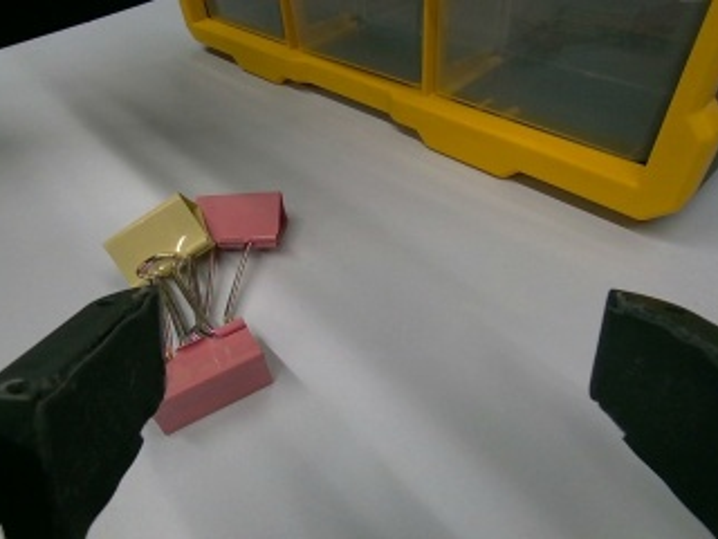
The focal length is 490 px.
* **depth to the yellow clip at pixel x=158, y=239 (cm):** 20.9
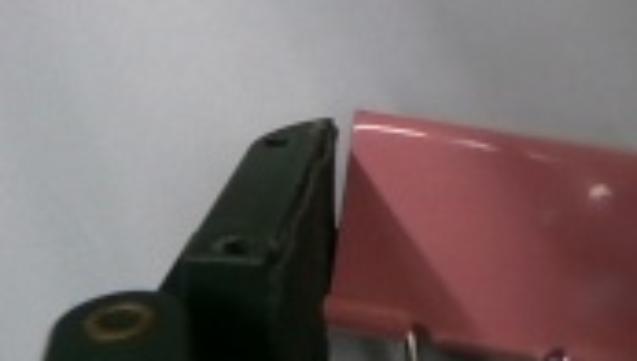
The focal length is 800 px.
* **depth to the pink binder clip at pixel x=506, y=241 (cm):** 8.5
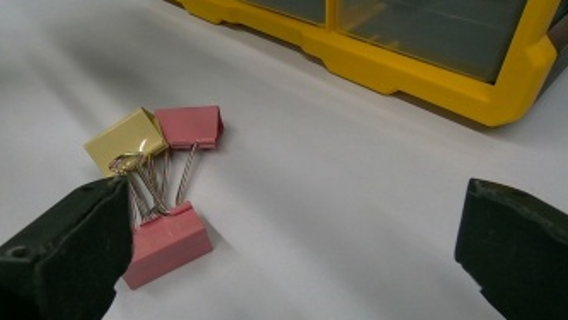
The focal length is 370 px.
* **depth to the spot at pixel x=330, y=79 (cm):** 27.4
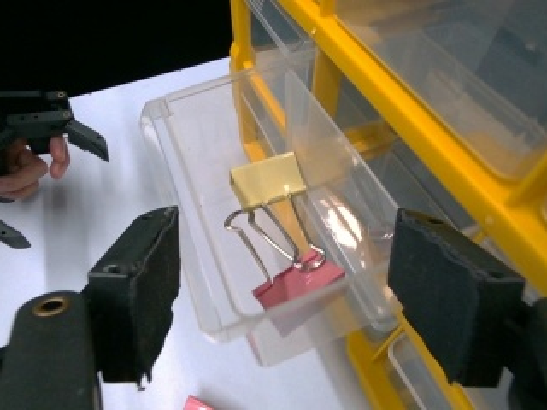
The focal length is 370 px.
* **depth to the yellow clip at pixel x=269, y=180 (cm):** 22.3
